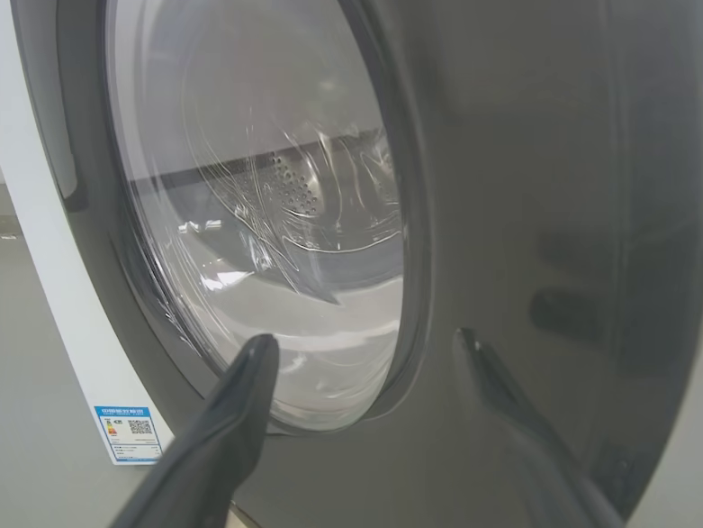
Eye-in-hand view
please estimate depth for the surface at (68, 490)
Answer in a sentence. -> From where the picture was taken, the surface at (68, 490) is about 57.4 cm away.
Range to the surface at (130, 468)? Answer in a sentence. -> The surface at (130, 468) lies at roughly 60.1 cm from the camera.
How far off is the surface at (139, 467) from whoever took this picture? Answer in a sentence. -> Looking through the camera, the surface at (139, 467) is about 59.9 cm away.
How far into the scene is the surface at (31, 408), counting from the camera? Answer in a sentence. -> The distance between the lens and the surface at (31, 408) is 69.4 cm.
Distance between the surface at (68, 490) and the surface at (31, 408) please
Answer in a sentence. -> As the crow flies, the surface at (68, 490) to the surface at (31, 408) is 19.0 cm.
Which is further into the scene, the surface at (64, 527) or the surface at (20, 451)? Answer in a sentence. -> Between the surface at (64, 527) and the surface at (20, 451), the more distant from the lens is the surface at (20, 451).
